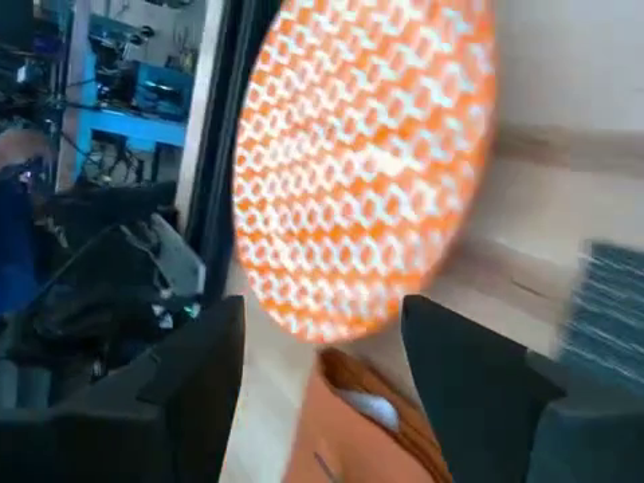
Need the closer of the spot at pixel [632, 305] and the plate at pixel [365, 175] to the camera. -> spot at pixel [632, 305]
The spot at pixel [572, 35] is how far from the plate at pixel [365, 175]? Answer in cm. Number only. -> 10.5
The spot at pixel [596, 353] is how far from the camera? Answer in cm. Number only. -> 14.0
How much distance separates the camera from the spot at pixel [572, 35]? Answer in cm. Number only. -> 15.2
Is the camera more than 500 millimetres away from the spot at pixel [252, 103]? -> nope
